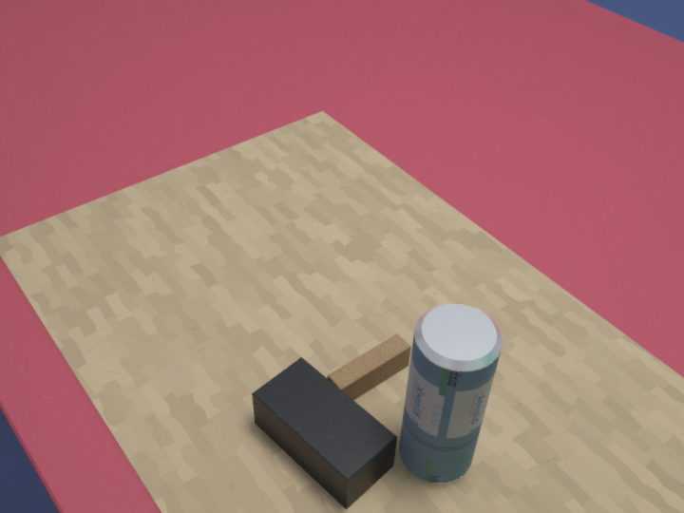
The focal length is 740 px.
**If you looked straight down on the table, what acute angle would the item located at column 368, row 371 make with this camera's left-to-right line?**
38°

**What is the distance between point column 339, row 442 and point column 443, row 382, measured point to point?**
10 centimetres

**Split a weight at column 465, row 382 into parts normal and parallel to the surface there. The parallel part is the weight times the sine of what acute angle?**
90°

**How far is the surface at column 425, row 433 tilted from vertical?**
0°

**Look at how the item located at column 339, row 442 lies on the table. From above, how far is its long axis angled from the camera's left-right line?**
45°

